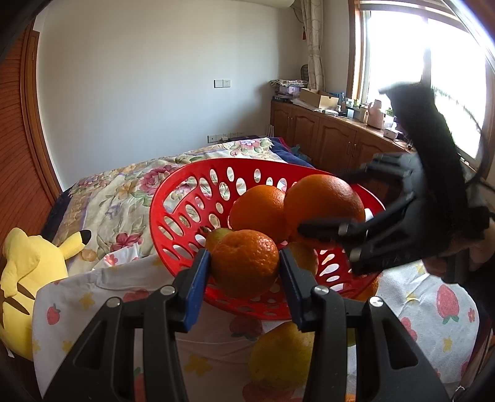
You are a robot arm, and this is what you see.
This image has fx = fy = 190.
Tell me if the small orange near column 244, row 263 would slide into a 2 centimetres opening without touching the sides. No
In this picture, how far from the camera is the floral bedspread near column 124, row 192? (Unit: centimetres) 82.2 centimetres
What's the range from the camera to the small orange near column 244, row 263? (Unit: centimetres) 9.9 centimetres
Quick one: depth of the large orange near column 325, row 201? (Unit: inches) 6.2 inches
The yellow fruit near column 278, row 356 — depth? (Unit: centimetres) 10.4 centimetres
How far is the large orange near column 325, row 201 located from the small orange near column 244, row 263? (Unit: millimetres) 99 millimetres
